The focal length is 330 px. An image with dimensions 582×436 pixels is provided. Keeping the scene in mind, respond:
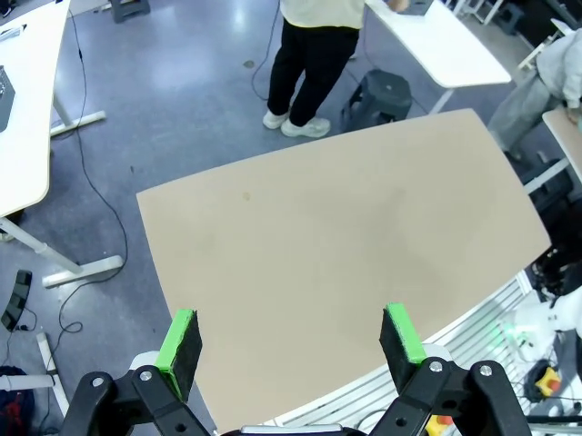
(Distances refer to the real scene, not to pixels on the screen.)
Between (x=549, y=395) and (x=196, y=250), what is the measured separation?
1.261 metres

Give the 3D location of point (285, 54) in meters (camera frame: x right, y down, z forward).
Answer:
(-0.020, -0.842, 1.479)

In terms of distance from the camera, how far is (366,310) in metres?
0.737

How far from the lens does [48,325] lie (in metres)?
1.344

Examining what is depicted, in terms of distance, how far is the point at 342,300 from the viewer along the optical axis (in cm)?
73.9

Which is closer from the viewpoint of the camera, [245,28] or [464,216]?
[464,216]

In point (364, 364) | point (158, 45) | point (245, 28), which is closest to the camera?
point (364, 364)

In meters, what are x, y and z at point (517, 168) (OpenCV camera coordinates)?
(1.903, -0.472, 2.272)

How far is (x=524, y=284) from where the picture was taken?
0.996 meters

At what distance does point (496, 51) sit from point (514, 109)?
1.837 metres

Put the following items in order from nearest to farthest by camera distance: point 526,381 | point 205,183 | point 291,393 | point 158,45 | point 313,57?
point 291,393, point 205,183, point 526,381, point 313,57, point 158,45

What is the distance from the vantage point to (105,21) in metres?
2.229

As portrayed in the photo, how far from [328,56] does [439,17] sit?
742mm

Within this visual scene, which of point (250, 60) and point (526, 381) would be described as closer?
point (526, 381)

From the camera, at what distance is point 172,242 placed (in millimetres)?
725

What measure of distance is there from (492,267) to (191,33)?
257.4cm

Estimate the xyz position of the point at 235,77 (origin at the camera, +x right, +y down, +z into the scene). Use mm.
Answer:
(-378, -1016, 2104)

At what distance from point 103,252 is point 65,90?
53.69 inches

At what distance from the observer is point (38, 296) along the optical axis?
1.385m

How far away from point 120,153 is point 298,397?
5.661 ft

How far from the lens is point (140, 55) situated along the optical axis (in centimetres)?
209.0

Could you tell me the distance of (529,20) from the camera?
305.5cm

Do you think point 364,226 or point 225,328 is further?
point 364,226
